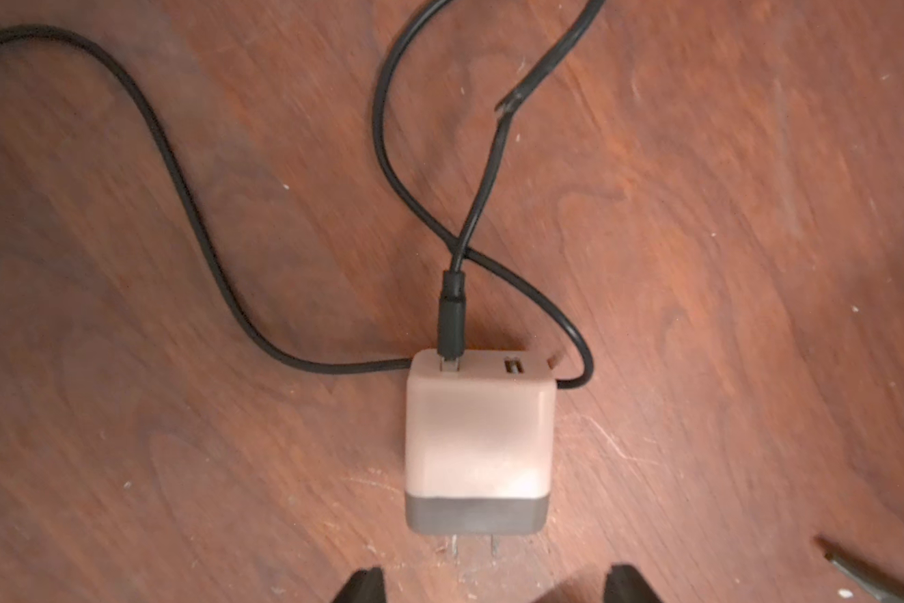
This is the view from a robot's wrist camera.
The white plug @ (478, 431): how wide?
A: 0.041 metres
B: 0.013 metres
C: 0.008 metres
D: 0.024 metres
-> A
